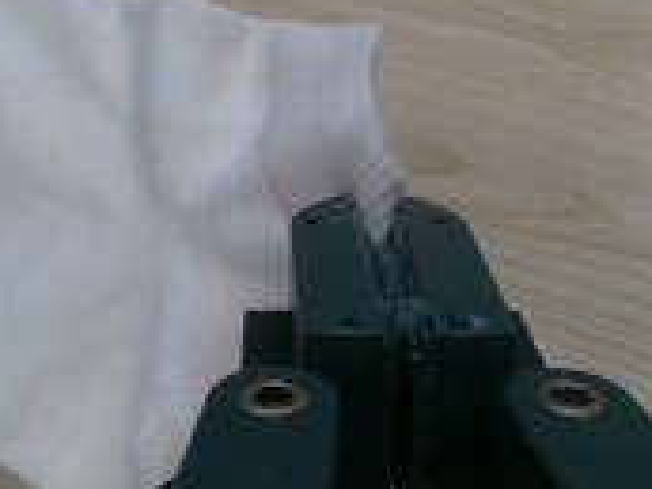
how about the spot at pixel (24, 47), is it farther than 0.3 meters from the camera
no
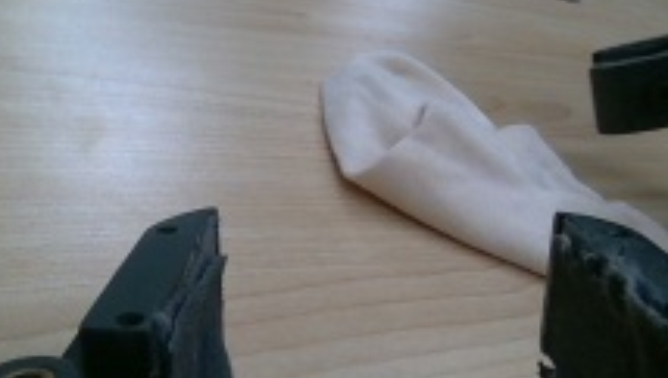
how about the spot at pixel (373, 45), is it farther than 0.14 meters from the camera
yes
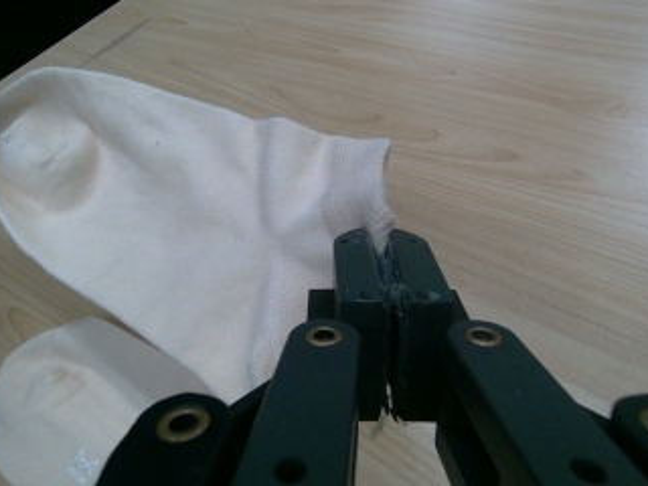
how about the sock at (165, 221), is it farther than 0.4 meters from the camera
no
